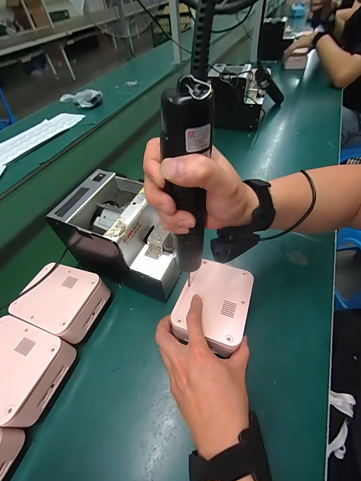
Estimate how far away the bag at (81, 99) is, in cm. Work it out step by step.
Endpoints: (61, 96), (102, 99)
True size ≈ 19.5 cm
Apparent size = √((102 - 61)² + (99 - 96)²) = 41 px
Focal length ≈ 220 px
Distance from the camera = focal length · true size / apparent size = 220 · 19.5 / 41 = 104.6 cm
